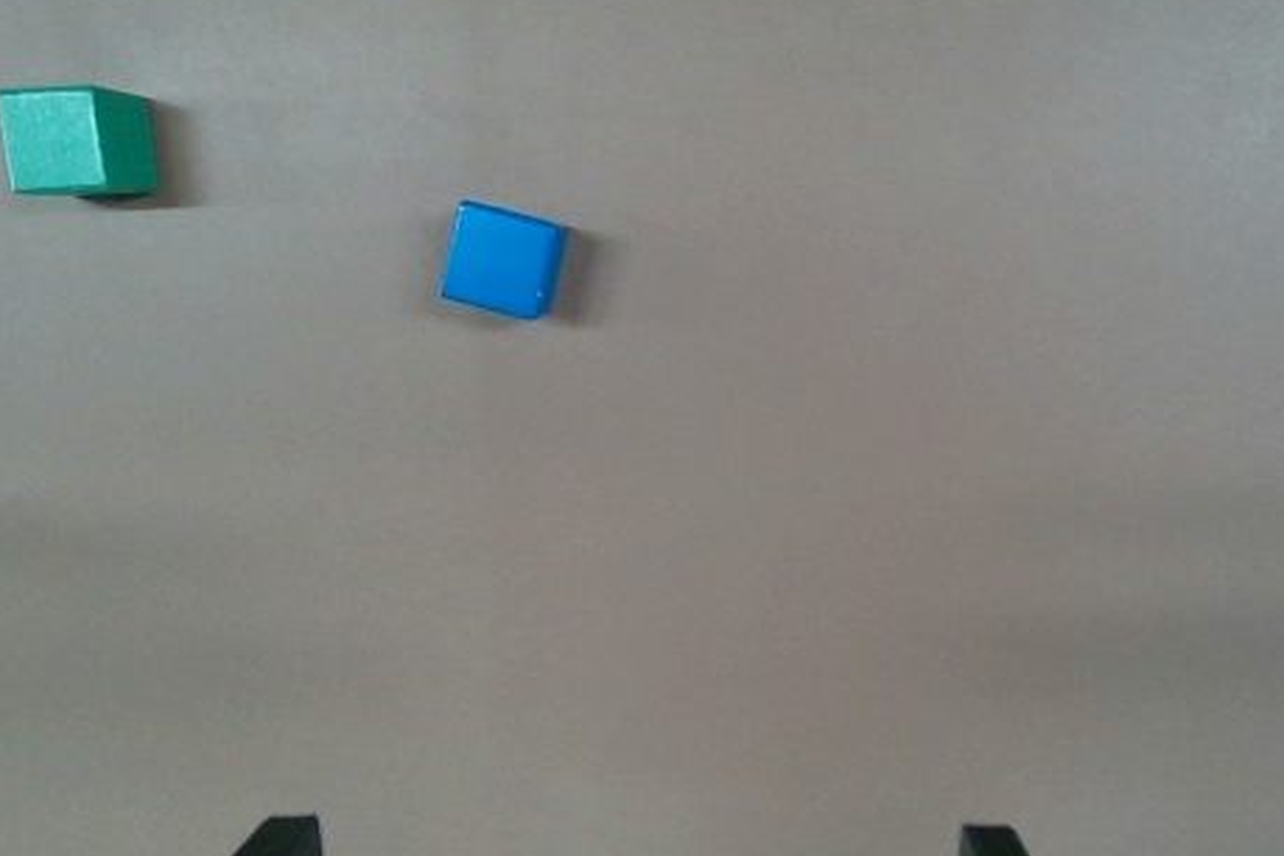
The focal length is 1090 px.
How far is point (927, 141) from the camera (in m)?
0.564
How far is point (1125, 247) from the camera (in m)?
0.574
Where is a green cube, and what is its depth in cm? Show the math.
Position in the image: (76, 144)
Opposite edges: (78, 85), (78, 197)
Apparent span = 197 - 85 = 112 px
True span ≈ 5.3 cm
Depth = focal length × true span / apparent span = 1090 × 5.3 / 112 = 51.6 cm
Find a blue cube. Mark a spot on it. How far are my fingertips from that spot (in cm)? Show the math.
Where the fingertips would meet: pixel (651, 851), depth ≈ 16.4 cm
Blue cube: pixel (507, 258), depth ≈ 53.5 cm
Forward = object depth - fingertip depth = 53.5 - 16.4 = 37.1 cm
Right of the fingertips ≈ -9.6 cm
Down from the fingertips ≈ -15.8 cm
Total distance = √(forward² + right² + down²) = √(37.1² + (-9.6)² + (-15.8)²) = 41.5 cm
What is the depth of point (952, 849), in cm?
64.7
